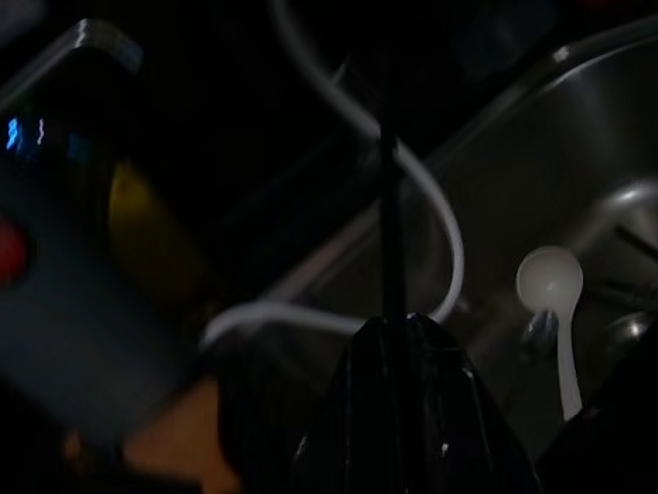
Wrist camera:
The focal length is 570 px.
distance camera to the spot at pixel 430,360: 8.7 cm.
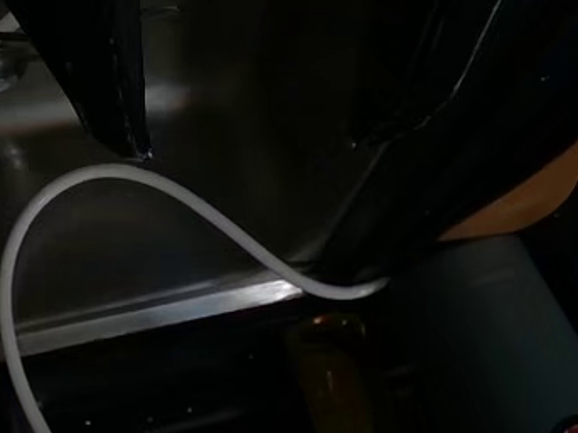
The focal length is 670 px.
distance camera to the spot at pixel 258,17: 51.4 cm.
